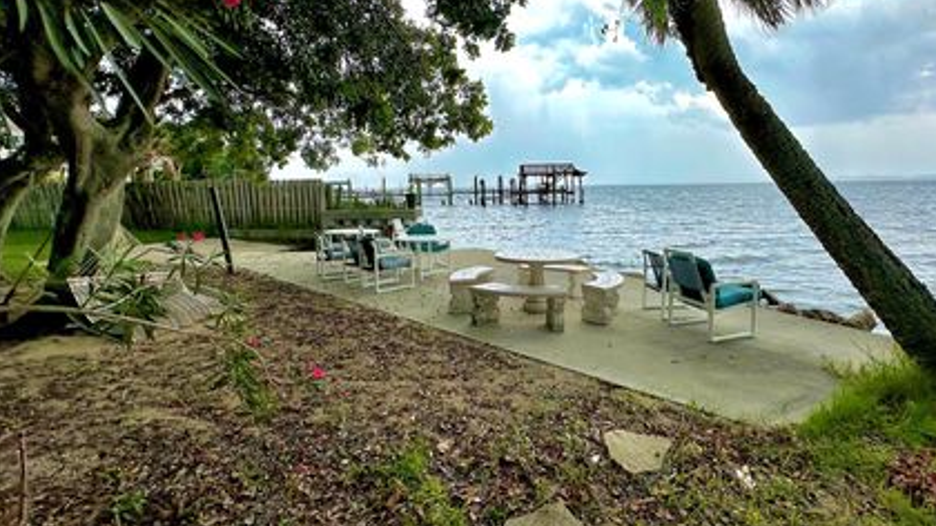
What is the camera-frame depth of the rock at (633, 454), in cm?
268.4
